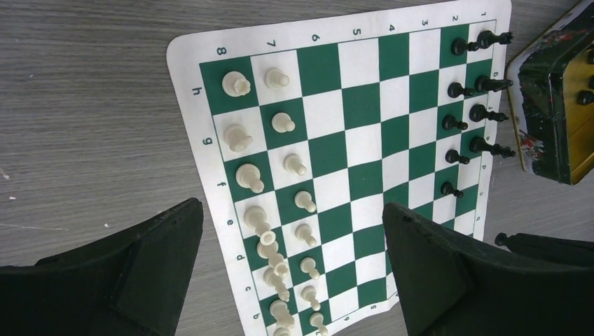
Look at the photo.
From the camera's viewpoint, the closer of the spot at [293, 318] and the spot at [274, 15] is the spot at [274, 15].
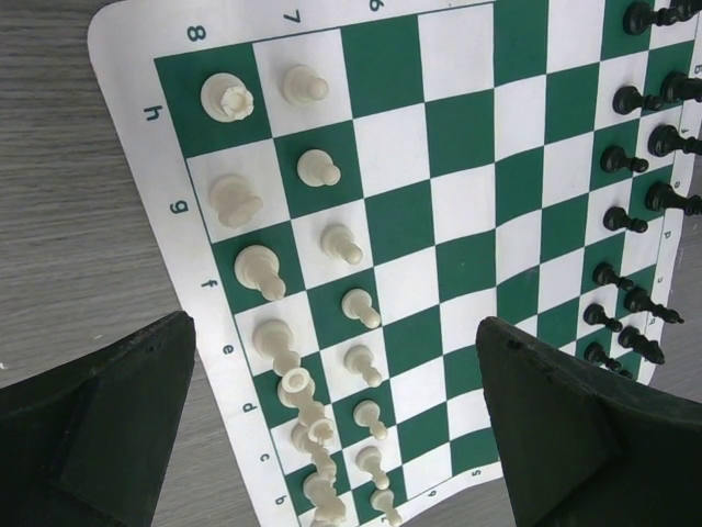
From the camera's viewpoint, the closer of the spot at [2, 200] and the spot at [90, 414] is the spot at [90, 414].
